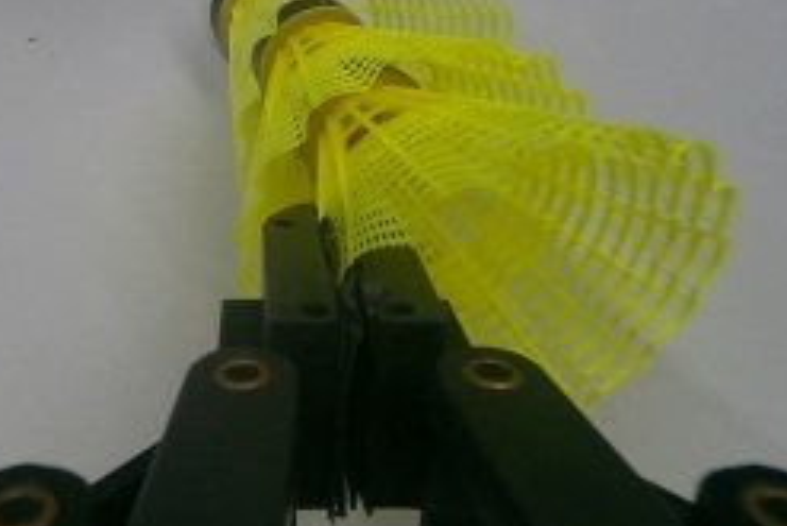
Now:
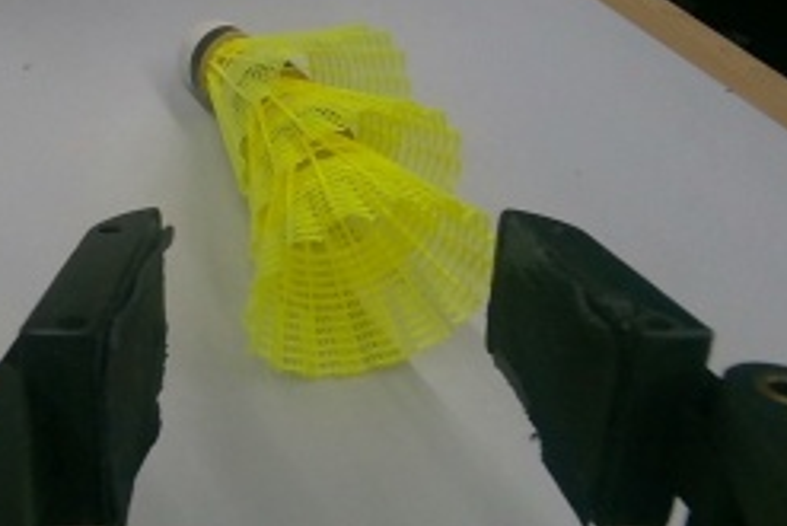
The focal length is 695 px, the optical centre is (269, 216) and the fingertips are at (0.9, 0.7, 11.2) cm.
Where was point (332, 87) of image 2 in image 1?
[396, 30]
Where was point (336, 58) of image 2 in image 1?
out of view
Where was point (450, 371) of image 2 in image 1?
[651, 431]
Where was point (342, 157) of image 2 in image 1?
[419, 110]
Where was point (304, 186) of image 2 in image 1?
[366, 165]
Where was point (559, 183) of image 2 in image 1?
[757, 122]
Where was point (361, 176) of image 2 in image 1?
[462, 127]
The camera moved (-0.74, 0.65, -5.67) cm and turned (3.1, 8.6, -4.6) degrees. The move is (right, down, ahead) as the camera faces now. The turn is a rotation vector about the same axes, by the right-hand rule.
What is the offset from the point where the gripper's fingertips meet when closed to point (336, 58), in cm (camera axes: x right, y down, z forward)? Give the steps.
In image 1: out of view, so can't triangulate
Depth by eye: about 19.7 cm
Right of the camera = (x - centre x) * depth / focal length = (336 - 269) * 19.7 / 695 = 1.9 cm
Down from the camera = (y - centre y) * depth / focal length = (58 - 216) * 19.7 / 695 = -4.5 cm
Offset = (right, down, depth) - fingertips = (1.9, -4.5, 19.7) - (0.9, 0.7, 11.2) = (1.0, -5.2, 8.5) cm
Would closing now pinch that exact spot? no
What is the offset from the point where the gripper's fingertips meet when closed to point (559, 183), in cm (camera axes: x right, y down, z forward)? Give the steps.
In image 1: (757, 122)
Lens distortion: small
Without the rotation = (757, 122) rotated by (-3.1, -8.6, 4.6) degrees = (617, 198)
Disparity in x = 617 - 559 = 58 px
Pixels from centre = 617 - 269 = 348 px
Depth = (focal length * move right - pixels from centre * move ahead) / disparity = (695 * (-0.74) - 348 * (-5.67)) / 58 = (-514.3 - (-1973.16)) / 58 = 1458.86 / 58 = 25.2 cm
Right of the camera = (x - centre x) * depth / focal length = (559 - 269) * 25.2 / 695 = 10.5 cm
Down from the camera = (y - centre y) * depth / focal length = (183 - 216) * 25.2 / 695 = -1.2 cm
Offset = (right, down, depth) - fingertips = (10.5, -1.2, 25.2) - (0.9, 0.7, 11.2) = (9.6, -1.9, 14.0) cm
Would closing now pinch that exact spot? no
